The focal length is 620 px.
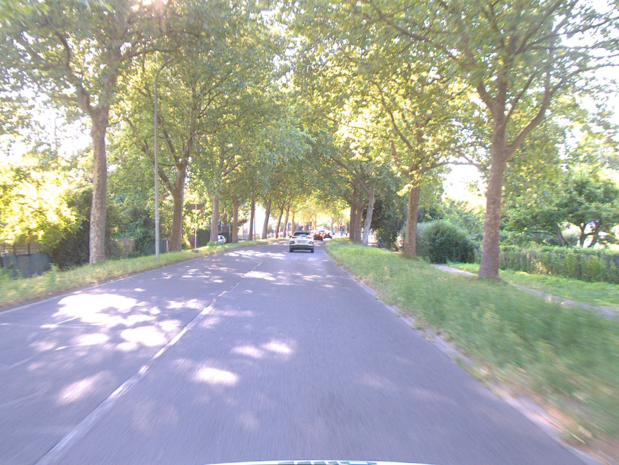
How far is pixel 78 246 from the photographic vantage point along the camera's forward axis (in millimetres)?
38022

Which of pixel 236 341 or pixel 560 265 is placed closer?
pixel 236 341

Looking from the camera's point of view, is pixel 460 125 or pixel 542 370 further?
pixel 460 125

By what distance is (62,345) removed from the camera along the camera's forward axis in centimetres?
803

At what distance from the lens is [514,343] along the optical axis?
7.02 metres

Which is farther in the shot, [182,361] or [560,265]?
[560,265]

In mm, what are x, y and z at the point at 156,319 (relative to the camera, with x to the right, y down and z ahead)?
(-2579, 1400, 10484)

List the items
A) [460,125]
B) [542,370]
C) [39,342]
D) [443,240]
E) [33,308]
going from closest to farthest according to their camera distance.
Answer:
1. [542,370]
2. [39,342]
3. [33,308]
4. [460,125]
5. [443,240]

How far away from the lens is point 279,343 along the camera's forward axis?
27.8 ft

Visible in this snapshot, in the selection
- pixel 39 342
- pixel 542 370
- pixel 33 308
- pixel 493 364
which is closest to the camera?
pixel 542 370

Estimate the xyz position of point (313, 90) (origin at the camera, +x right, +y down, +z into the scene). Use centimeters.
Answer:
(21, -677, 3117)

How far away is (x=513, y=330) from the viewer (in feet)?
23.1

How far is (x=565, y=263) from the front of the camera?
3585cm

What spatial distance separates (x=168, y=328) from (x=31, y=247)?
27.7 meters

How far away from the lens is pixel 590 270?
109 ft

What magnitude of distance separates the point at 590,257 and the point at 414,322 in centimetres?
2631

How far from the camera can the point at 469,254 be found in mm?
48395

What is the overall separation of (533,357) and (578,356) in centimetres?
70

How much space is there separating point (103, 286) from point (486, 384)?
12510 millimetres

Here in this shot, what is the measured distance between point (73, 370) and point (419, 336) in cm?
483

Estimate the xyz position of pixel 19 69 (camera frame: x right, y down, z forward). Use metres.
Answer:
(-9.09, -4.88, 19.36)

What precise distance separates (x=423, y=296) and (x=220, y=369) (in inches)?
181

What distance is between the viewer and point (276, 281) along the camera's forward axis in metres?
18.8
